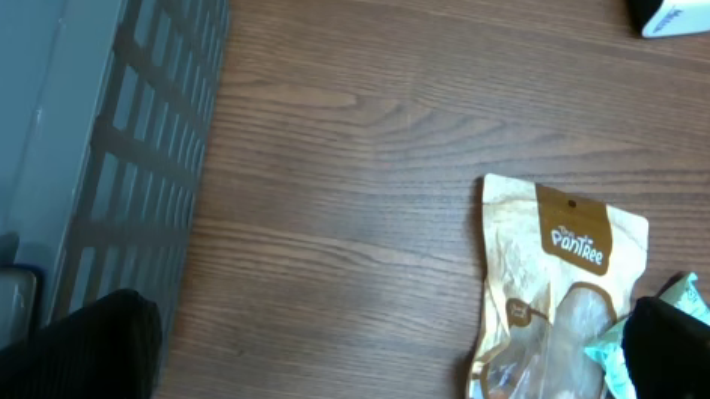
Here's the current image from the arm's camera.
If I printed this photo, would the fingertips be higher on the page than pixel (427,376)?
Yes.
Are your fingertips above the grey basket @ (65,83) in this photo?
No.
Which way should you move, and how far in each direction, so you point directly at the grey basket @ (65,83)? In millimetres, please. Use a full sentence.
The planar move that aligns the end effector with the grey basket is 93 mm to the left and 26 mm up.
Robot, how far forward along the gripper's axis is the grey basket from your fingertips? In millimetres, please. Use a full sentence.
The remaining forward travel before the fingers are even with the grey basket is 64 mm.
